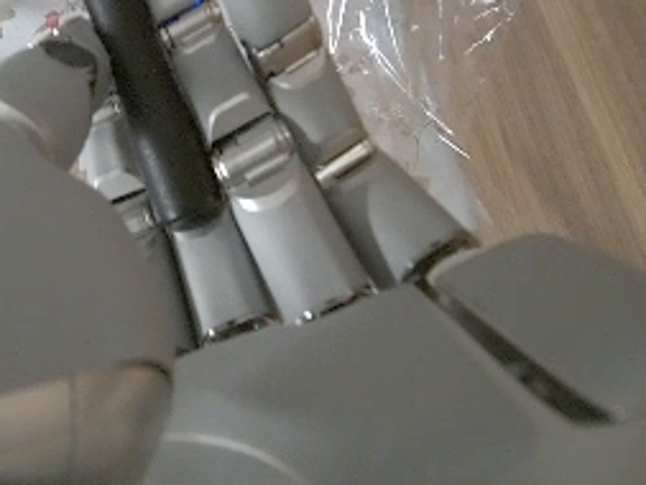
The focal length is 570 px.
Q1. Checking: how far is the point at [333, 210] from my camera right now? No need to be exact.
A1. 0.11 m

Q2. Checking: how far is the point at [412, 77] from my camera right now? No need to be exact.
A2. 0.57 m

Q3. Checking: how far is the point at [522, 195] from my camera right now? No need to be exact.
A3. 0.43 m

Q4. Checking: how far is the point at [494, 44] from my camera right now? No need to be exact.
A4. 0.42 m

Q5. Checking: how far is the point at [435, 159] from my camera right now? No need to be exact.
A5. 0.54 m

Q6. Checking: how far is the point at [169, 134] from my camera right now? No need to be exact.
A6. 0.11 m

